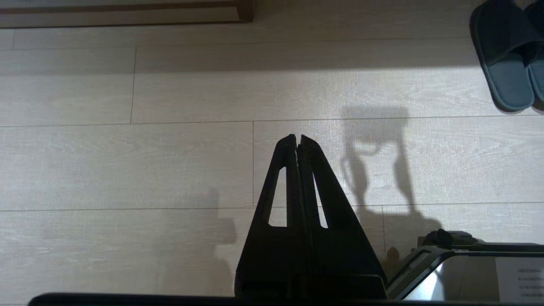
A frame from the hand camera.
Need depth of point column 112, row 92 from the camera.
I'd estimate 660 millimetres.
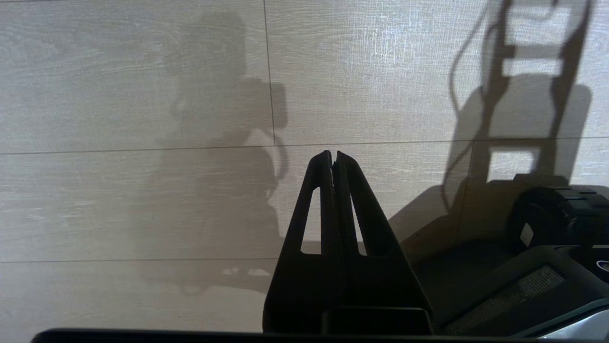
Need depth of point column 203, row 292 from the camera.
I'd estimate 550 millimetres.
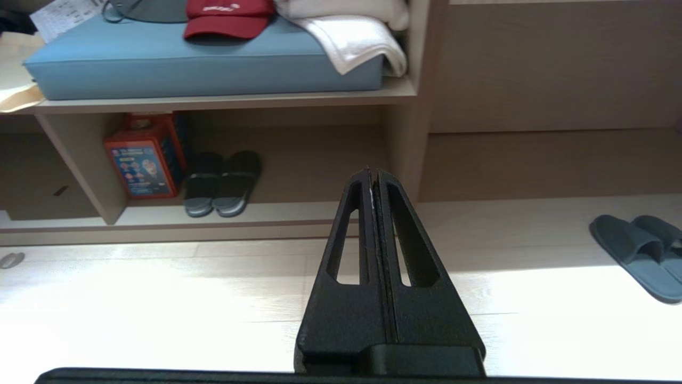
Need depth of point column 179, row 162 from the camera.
I'd estimate 1030 millimetres.
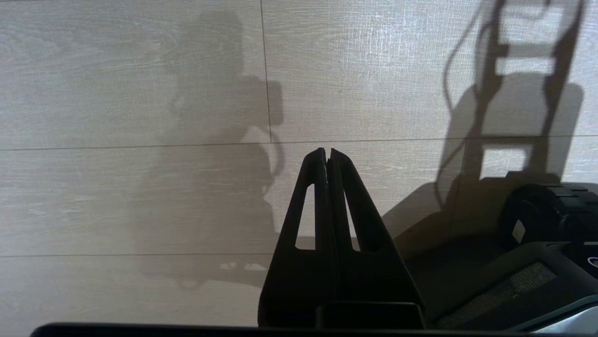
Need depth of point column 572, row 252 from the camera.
I'd estimate 290 millimetres.
